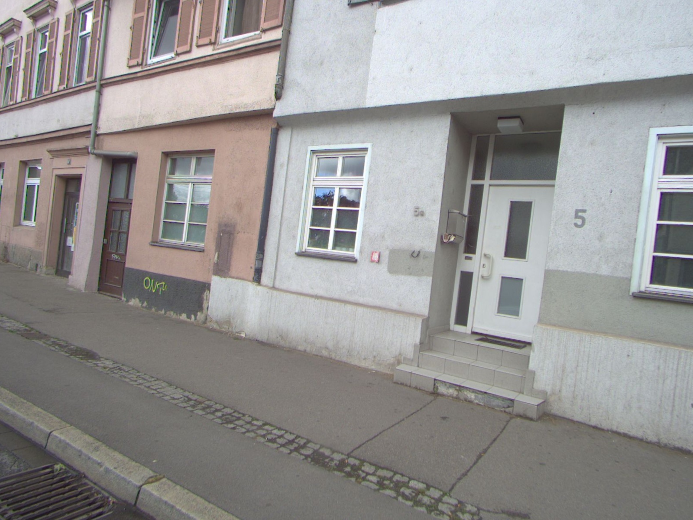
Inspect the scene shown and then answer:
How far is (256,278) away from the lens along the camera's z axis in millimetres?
7213

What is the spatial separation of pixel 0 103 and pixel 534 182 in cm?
1647

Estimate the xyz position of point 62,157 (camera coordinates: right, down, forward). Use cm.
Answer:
(-718, -249, 1114)

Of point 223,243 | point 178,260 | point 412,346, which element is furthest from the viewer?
point 178,260

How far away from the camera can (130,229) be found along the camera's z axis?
923 cm

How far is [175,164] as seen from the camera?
891 centimetres

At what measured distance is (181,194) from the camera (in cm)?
870

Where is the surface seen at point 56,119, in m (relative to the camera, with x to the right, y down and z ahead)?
(-7.61, -3.54, 11.59)

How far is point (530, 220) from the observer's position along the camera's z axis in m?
7.09

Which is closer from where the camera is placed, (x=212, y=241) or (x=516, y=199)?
(x=516, y=199)

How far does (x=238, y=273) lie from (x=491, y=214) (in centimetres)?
427

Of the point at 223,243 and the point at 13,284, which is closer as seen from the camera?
the point at 223,243

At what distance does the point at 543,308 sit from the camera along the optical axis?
568cm

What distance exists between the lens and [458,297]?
6.25 metres

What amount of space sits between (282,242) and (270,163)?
1.27 m

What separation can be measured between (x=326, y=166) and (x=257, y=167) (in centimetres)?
123

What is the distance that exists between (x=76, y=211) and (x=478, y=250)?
10.9 meters

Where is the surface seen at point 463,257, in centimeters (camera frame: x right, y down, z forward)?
(175, -3, 631)

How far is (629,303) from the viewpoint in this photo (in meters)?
4.34

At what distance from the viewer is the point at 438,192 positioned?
563 centimetres

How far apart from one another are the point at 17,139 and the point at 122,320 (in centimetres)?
890

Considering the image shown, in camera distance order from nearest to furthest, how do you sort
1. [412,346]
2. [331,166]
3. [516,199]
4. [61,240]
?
[412,346] < [516,199] < [331,166] < [61,240]

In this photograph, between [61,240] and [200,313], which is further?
[61,240]
